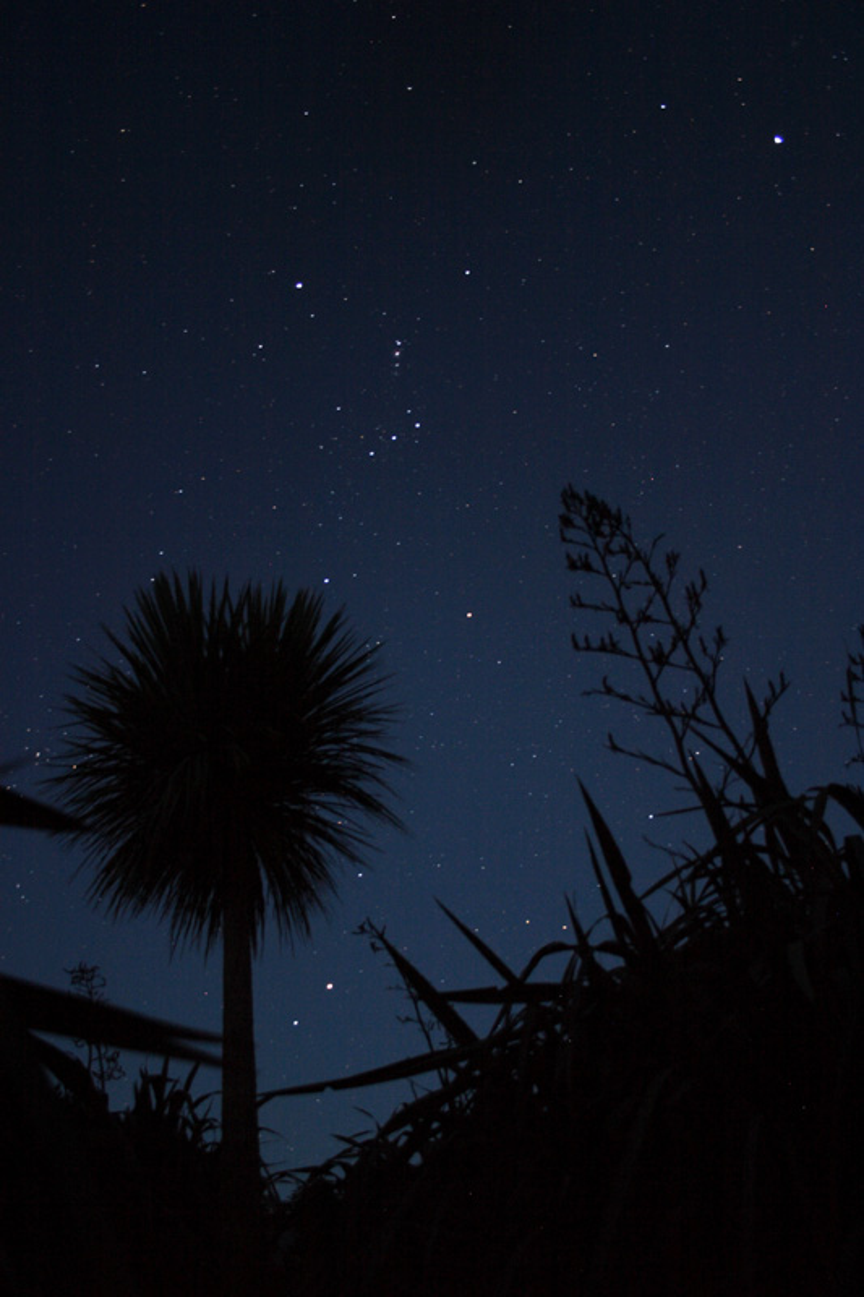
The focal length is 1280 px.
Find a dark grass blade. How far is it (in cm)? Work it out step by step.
Position in the image: (381, 1072)
Edge pixels: (258, 1101), (487, 1046)
Size in the image = sqrt((487 - 258)^2 + (1101 - 1046)^2) = 236 px
Actual size ≈ 85.0 cm
Depth = focal length * actual size / size in the image = 1280 * 85.0 / 236 = 461.0 cm
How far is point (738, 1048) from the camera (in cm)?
415.0
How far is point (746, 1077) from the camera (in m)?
4.118
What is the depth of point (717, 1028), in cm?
417.9
